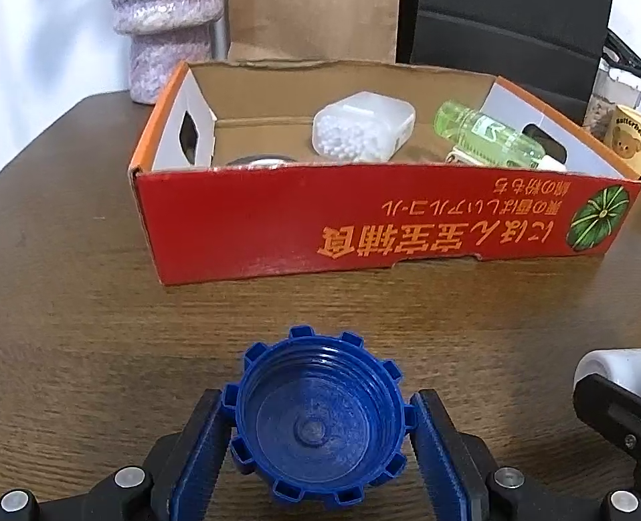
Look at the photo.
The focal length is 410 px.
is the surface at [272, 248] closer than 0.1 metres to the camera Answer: no
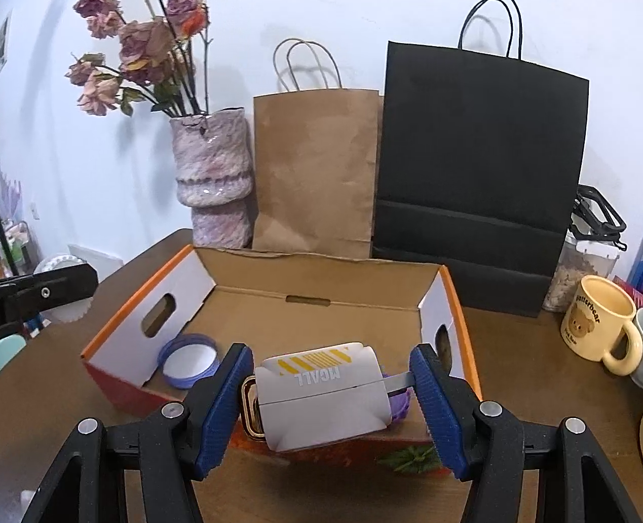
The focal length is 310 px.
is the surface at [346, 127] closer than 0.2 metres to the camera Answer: no
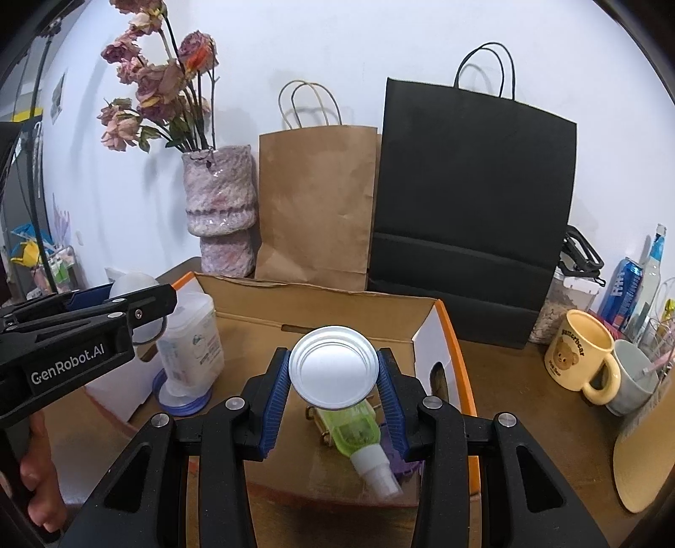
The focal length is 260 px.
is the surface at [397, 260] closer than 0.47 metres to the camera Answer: yes
